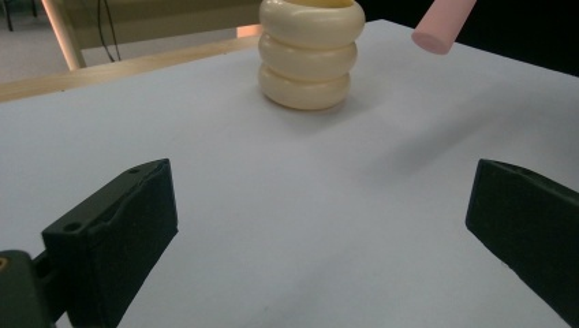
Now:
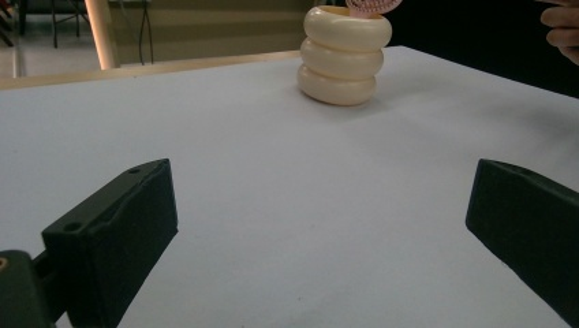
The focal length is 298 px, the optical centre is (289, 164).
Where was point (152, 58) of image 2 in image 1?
[115, 43]
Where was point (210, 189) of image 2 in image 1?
hidden
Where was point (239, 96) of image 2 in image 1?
[192, 107]
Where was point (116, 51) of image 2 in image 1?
[74, 35]
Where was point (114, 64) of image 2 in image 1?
[75, 54]
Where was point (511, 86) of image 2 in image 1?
[501, 64]
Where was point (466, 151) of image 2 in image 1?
[454, 160]
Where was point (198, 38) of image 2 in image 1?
[165, 15]
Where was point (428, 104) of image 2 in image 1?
[411, 97]
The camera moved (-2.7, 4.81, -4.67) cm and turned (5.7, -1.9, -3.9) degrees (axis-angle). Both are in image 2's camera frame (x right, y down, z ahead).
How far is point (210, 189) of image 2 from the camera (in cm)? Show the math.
Match in image 1: hidden, so can't triangulate
Depth by eye ≈ 21.9 cm
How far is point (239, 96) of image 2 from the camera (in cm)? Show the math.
Match in image 1: (192, 107)
Lens distortion: small
Corrected for the turn = (192, 107) rotated by (-5.7, 1.9, 3.9) degrees = (207, 132)
Disparity in y = 132 − 96 = 36 px
Pixels from centre = 132 − 164 = -32 px
Depth = (focal length × move down − pixels from centre × move ahead) ÷ disparity = (298 × 4.81 − (-32) × (-4.67)) ÷ 36 = (1433.38 − 149.44) ÷ 36 = 1283.94 ÷ 36 = 35.7 cm
